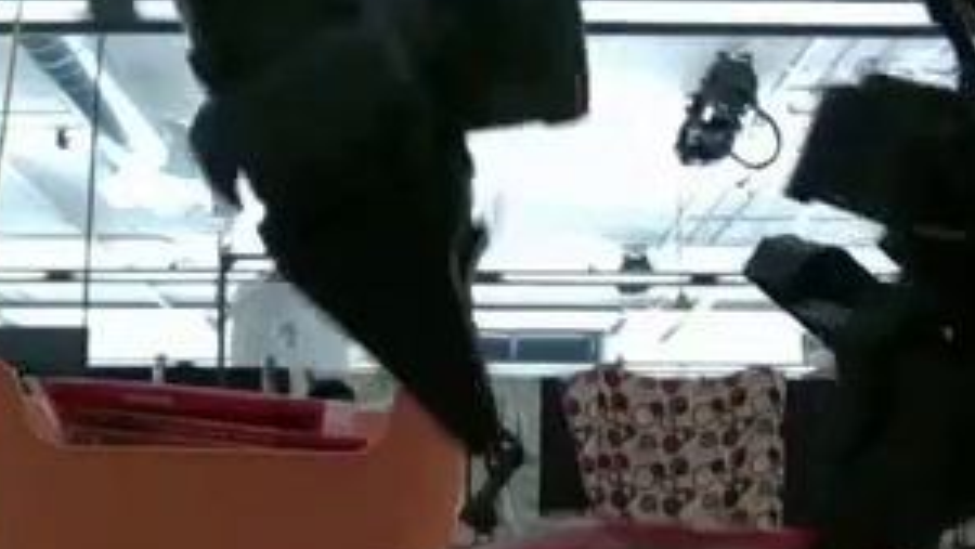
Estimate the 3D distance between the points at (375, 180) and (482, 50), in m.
0.056
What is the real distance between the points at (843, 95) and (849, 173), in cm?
2.4
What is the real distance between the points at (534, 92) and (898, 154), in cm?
11.0
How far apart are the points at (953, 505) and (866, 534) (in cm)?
2.5
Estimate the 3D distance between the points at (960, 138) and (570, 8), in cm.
11.5
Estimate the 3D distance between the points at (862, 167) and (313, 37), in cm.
13.8
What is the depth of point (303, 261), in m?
0.289
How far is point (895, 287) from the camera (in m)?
0.313
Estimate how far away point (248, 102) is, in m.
0.242
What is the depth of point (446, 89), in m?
0.243
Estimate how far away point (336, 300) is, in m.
0.303
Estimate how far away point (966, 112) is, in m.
0.250
